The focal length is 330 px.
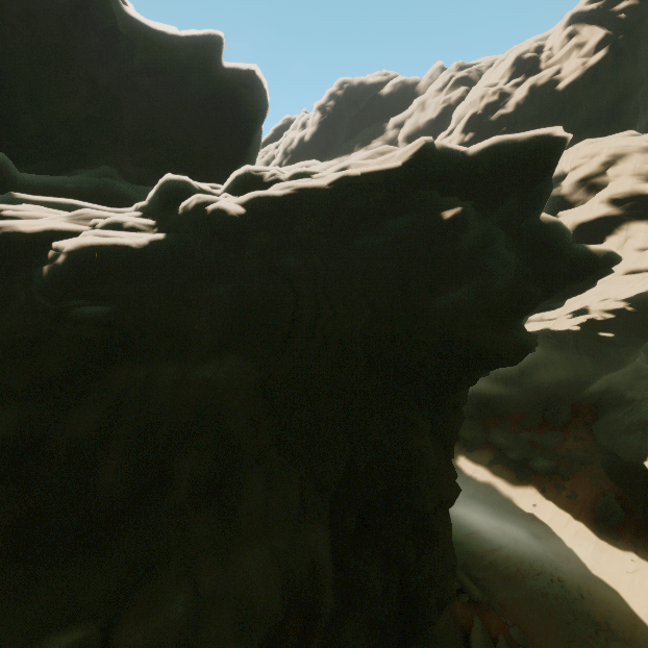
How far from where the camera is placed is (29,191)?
1864 centimetres

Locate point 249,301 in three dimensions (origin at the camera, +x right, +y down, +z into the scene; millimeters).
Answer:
(-2524, -761, 11337)

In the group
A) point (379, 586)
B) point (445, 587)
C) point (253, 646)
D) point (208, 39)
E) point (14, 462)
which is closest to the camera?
point (253, 646)

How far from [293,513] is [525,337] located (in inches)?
320

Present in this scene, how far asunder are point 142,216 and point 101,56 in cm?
2858

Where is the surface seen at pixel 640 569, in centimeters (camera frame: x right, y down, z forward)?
(1446, 1122, 1510)

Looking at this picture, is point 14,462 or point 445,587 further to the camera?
point 445,587

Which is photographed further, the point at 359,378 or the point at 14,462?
the point at 359,378

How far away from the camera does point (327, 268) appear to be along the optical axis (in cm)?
1078

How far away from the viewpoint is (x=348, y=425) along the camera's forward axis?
9877 millimetres

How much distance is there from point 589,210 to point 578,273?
75.2 feet

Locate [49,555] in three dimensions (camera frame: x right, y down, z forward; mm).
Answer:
(-5341, 4511, 6541)

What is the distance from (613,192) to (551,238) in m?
22.0

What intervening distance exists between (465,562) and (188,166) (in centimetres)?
4000

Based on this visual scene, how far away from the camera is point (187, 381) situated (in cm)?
914

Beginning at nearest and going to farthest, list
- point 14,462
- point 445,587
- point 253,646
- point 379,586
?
point 253,646 → point 14,462 → point 379,586 → point 445,587

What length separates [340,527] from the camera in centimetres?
891

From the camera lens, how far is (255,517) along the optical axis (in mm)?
7743

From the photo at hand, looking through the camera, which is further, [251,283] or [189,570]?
[251,283]

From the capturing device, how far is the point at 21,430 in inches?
269

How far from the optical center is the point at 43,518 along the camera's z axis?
6640 millimetres

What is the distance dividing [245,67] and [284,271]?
121 feet

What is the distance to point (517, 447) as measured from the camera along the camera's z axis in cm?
2418
